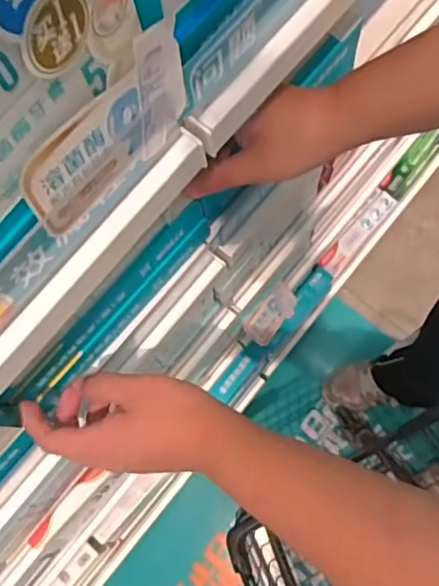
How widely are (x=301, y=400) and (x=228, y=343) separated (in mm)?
437

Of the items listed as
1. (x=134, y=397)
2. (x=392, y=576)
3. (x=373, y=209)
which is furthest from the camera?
(x=373, y=209)

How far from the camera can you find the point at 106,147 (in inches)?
11.91

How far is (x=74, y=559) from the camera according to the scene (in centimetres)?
101.0

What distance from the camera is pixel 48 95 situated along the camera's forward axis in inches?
10.37

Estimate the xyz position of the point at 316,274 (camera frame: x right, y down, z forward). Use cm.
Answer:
(19.1, -3.4, 114.1)

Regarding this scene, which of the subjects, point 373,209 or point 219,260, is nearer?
point 219,260

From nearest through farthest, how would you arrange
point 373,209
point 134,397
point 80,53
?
1. point 80,53
2. point 134,397
3. point 373,209

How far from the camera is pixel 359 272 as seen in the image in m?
1.425

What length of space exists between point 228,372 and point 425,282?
0.589 metres

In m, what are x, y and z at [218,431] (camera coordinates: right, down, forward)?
(0.000, 0.095, 0.401)

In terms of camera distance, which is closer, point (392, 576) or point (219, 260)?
point (392, 576)

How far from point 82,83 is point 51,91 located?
0.019 m

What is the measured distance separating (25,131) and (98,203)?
69 millimetres

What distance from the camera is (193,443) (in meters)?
0.402

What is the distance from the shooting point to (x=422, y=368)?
1.191 metres

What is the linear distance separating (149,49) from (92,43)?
0.028 metres

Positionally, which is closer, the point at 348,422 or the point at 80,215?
the point at 80,215

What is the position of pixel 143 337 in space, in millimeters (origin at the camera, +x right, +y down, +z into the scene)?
(-69, 42, 551)

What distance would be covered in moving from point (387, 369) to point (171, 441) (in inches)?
35.50

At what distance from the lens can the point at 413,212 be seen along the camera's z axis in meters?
1.453

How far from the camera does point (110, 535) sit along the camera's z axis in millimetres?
1057

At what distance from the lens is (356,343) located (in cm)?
140.8
